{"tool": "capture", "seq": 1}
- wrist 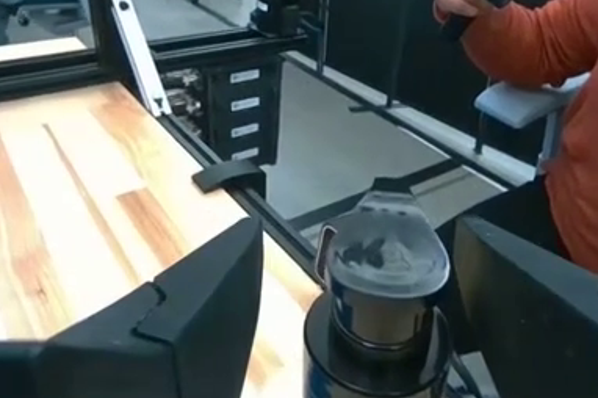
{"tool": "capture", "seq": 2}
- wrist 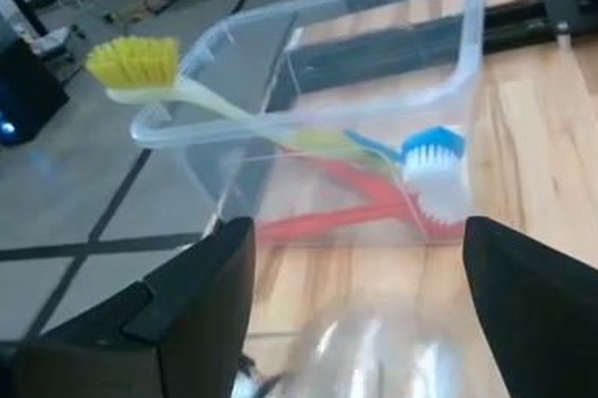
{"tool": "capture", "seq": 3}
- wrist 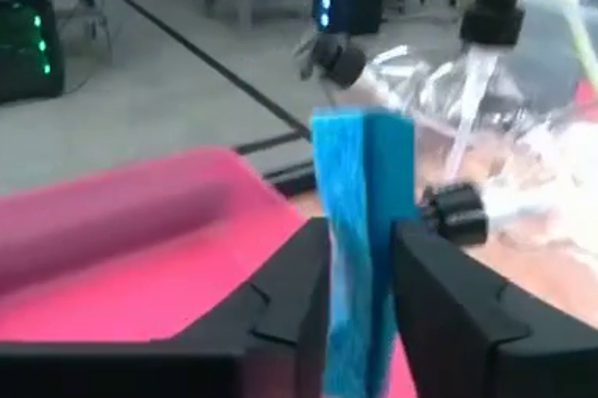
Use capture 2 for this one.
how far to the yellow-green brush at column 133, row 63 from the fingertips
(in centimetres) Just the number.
30.6

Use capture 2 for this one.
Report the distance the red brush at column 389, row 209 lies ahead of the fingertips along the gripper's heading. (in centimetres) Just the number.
24.1

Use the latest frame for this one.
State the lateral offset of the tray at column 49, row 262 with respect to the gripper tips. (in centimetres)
left: 17.1

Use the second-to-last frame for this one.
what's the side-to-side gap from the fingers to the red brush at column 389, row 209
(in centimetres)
right: 4.2

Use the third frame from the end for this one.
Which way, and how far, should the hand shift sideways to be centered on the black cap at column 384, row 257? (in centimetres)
right: 0.2

